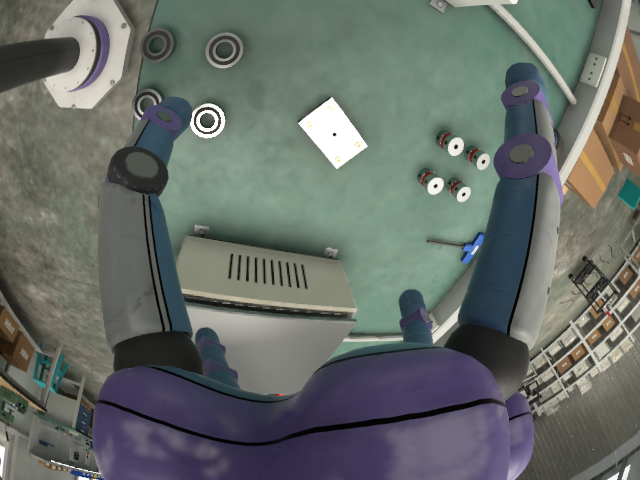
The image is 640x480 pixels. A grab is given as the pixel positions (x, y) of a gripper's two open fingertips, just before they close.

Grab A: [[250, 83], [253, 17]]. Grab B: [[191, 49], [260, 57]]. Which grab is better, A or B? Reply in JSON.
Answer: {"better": "B", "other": "slips"}

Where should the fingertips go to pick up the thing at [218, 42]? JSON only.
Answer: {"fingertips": [[218, 76], [233, 25]]}

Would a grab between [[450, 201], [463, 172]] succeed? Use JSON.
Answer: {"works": true}

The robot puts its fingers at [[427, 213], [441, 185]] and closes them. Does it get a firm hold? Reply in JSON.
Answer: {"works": false, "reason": "slips"}

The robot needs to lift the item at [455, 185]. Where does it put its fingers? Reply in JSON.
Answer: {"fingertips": [[445, 197], [463, 175]]}

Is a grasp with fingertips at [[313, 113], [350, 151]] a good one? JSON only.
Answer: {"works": false, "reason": "too_narrow"}

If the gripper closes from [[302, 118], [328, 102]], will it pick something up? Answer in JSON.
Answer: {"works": false, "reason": "too_narrow"}

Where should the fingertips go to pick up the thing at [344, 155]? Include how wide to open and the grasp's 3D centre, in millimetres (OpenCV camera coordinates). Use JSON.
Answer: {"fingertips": [[310, 149], [356, 116]], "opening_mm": 73, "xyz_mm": [17, -135, 318]}

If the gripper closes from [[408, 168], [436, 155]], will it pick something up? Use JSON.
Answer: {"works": false, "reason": "misses"}

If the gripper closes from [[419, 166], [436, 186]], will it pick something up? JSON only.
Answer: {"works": true}

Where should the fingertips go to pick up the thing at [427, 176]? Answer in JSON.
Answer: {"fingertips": [[416, 189], [436, 166]]}

